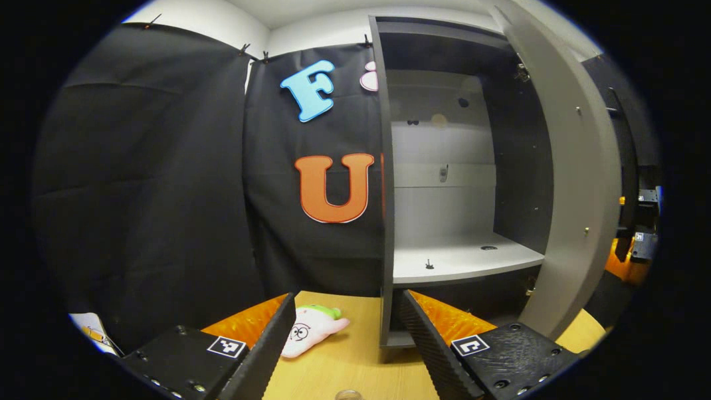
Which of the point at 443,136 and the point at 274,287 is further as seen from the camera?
the point at 274,287

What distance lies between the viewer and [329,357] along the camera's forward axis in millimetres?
426

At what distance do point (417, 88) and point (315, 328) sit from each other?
0.850 metres

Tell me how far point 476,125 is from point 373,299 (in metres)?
0.799

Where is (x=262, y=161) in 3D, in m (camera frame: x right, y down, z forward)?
(-0.396, -0.187, 0.836)

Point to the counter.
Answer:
(355,367)

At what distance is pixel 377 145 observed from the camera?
787 mm

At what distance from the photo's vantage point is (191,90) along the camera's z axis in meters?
0.545

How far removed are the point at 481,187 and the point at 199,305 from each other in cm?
113.9

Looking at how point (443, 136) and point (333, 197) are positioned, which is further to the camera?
point (333, 197)

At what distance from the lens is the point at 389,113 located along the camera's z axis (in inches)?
12.38

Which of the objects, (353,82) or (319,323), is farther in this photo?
(353,82)

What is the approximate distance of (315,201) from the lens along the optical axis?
812mm

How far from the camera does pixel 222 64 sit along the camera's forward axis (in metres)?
0.636

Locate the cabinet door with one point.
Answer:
(577,181)

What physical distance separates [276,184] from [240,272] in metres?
0.470

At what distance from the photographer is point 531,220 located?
0.371 meters

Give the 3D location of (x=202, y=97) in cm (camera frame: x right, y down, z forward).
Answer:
(-62.3, -48.0, 60.0)

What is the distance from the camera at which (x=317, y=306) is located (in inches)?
21.02
